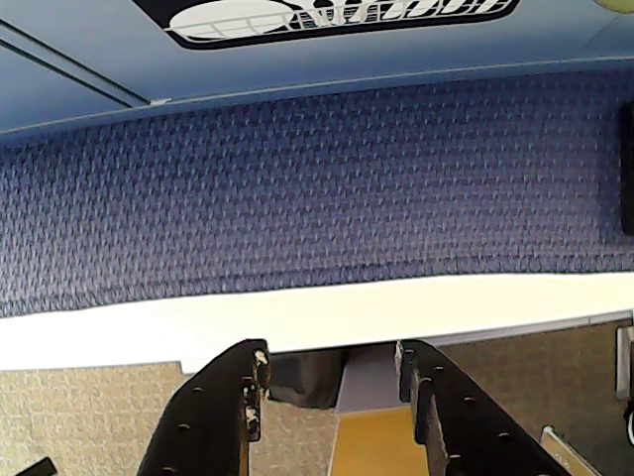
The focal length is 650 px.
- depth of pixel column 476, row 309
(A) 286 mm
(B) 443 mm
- A
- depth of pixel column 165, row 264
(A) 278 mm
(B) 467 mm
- A
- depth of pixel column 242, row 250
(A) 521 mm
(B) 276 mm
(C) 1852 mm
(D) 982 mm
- B
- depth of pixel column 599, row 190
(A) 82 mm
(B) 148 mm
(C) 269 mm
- C
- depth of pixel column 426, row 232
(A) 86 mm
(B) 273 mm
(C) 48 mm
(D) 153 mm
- B
